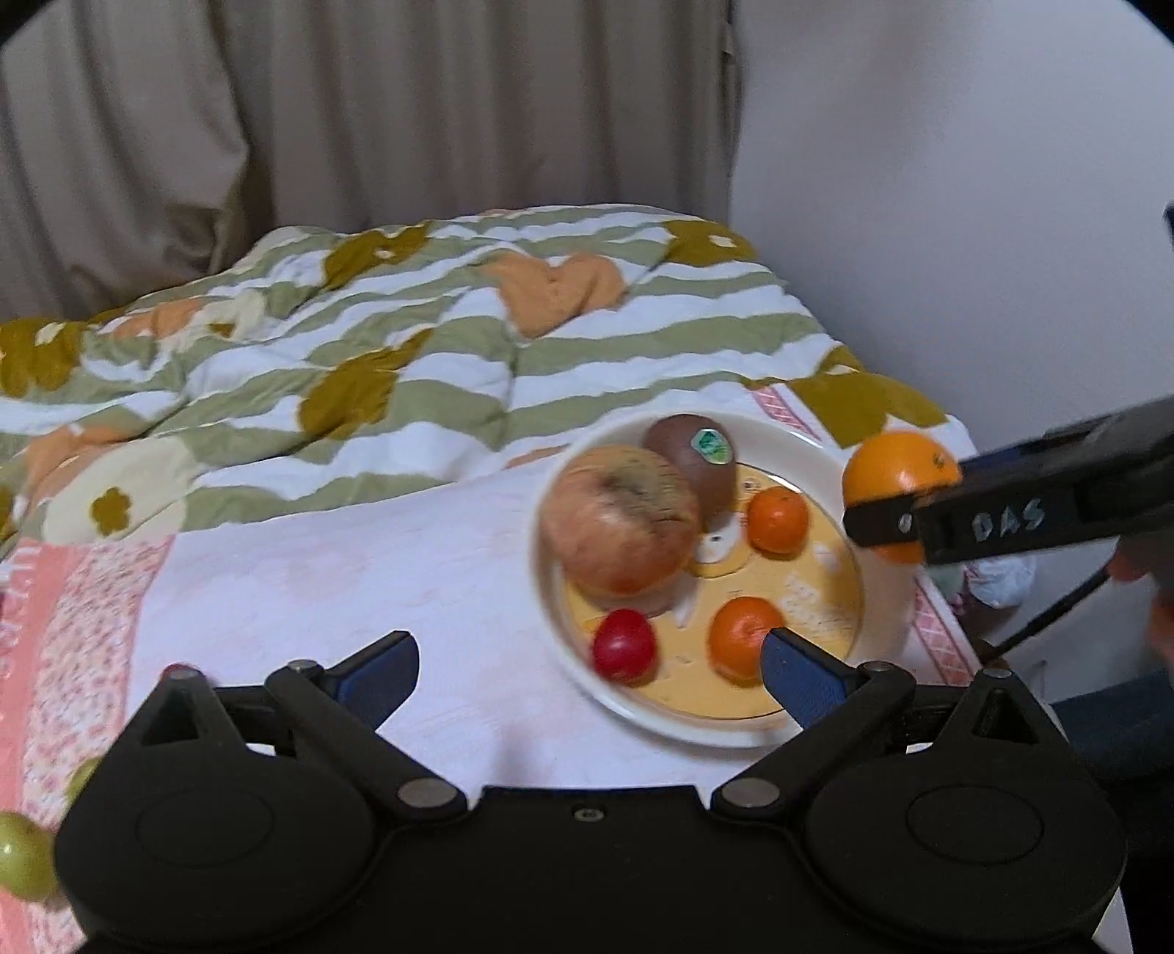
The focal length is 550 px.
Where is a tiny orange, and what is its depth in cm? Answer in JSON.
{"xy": [743, 621], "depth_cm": 22.8}
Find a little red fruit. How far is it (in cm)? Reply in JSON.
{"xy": [625, 641], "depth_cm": 22.9}
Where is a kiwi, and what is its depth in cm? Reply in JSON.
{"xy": [695, 442], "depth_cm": 28.3}
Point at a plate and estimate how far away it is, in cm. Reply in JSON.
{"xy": [772, 452], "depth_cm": 31.8}
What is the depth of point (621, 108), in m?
1.060
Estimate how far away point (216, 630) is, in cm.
25.5
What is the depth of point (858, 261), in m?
0.826
